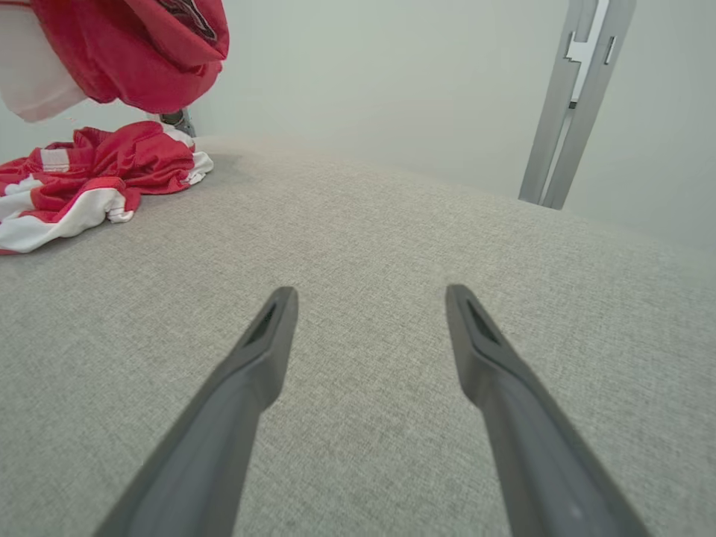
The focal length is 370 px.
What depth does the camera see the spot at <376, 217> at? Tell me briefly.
31.4 cm from the camera.
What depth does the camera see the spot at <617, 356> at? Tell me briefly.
19.2 cm from the camera.
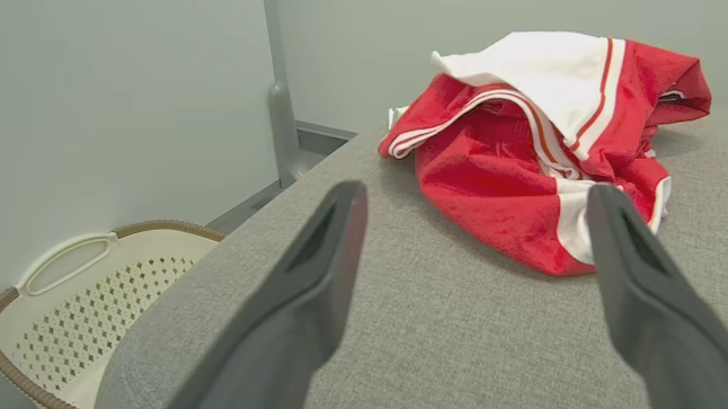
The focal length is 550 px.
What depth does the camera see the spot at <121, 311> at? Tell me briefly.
79.5 cm from the camera.
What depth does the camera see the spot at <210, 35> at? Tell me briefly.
78.5 cm from the camera.
